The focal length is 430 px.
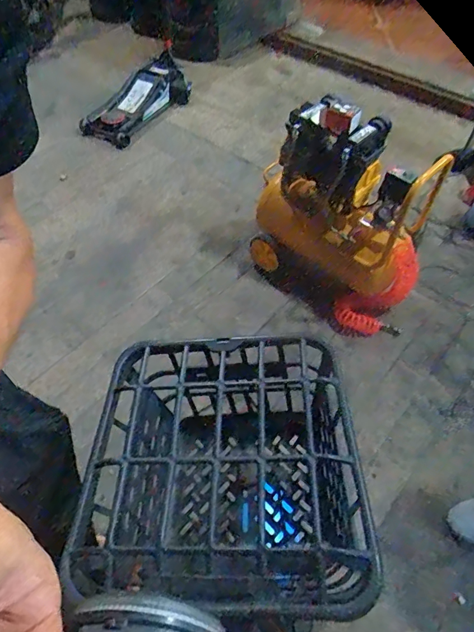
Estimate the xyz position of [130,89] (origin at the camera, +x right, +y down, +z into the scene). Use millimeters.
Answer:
(-473, -1003, 1921)

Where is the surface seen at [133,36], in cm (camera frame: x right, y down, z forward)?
(-46.5, -125.9, 195.1)

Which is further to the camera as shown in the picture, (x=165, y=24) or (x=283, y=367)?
(x=165, y=24)

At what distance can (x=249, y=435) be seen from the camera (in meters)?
0.631

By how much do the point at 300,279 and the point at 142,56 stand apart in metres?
1.329

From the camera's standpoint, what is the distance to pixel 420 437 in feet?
3.910

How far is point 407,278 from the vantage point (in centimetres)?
119.7

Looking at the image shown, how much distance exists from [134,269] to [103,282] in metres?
0.110

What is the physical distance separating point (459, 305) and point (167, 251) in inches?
39.13

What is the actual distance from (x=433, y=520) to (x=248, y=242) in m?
0.988

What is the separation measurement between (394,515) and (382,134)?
3.100 ft

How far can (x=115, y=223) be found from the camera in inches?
60.25

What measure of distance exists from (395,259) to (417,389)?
37.9 centimetres

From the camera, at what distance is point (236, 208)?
5.064 ft

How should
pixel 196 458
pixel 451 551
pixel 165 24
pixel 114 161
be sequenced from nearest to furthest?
1. pixel 196 458
2. pixel 451 551
3. pixel 114 161
4. pixel 165 24

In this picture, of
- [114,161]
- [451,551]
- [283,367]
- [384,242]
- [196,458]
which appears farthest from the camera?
[114,161]

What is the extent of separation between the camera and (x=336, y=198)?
48.86 inches

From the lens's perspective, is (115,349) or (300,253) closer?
(115,349)

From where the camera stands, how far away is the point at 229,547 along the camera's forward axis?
0.589 m

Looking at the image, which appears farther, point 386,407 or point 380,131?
point 386,407

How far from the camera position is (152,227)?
1478mm

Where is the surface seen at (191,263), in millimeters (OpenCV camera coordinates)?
(-151, -173, 1432)

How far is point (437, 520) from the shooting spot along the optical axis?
3.461 ft
